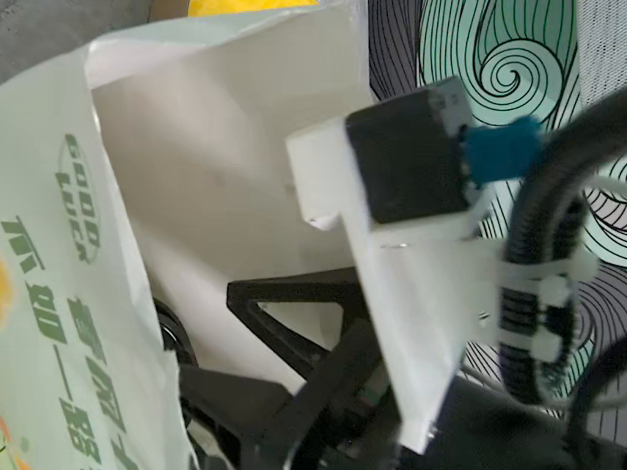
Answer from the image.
What's the range from the camera to point <479, 395>? Report lengths in inches. Just the number.
7.3

Depth check: is point <410, 224> in front of point <32, 40> from the camera's point of view?
yes

From this vantage point, how far off is point <471, 6>? Report lengths in inches. Just the number.
32.8

Give me the range from the camera to point <95, 350>. Report lengths in inches. Just the number.
5.7

depth of point <320, 435>
Report lengths in inches. Just the number.
6.1

Judge whether point <105, 277> lies more than 3.2 inches away from the camera.
yes

